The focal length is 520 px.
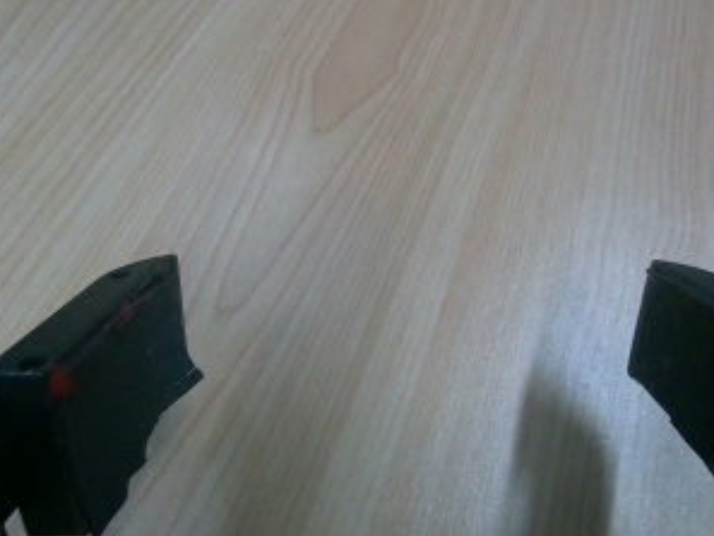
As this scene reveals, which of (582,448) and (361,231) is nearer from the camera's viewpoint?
(582,448)

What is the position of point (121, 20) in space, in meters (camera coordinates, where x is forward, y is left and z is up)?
(0.174, 0.079, 0.083)

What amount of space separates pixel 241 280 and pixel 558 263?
0.077 meters

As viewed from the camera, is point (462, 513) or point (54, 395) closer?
point (54, 395)

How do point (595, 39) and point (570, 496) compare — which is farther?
point (595, 39)

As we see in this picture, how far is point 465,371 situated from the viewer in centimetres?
11.5

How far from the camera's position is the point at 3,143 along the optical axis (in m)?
0.148

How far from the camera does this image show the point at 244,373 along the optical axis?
4.52 inches

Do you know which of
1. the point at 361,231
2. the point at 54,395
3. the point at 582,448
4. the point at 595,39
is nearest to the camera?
the point at 54,395

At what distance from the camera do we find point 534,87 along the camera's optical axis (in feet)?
0.514

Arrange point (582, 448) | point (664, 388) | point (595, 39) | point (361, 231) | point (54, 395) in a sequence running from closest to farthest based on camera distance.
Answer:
point (54, 395) < point (664, 388) < point (582, 448) < point (361, 231) < point (595, 39)

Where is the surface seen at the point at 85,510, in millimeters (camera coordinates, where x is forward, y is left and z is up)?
(66, 35, -31)

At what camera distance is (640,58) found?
6.39 inches

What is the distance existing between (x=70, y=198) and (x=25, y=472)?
93 mm

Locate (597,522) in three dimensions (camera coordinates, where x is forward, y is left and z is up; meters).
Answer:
(0.100, -0.046, -0.049)

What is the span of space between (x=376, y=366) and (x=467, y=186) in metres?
0.056

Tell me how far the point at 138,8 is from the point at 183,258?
103 mm

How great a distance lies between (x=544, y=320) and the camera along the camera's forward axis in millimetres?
120

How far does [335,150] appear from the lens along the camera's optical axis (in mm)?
146

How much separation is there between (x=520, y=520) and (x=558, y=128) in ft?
0.343

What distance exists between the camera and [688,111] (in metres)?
0.151

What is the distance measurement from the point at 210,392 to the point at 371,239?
0.053 metres

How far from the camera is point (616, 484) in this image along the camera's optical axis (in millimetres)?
103
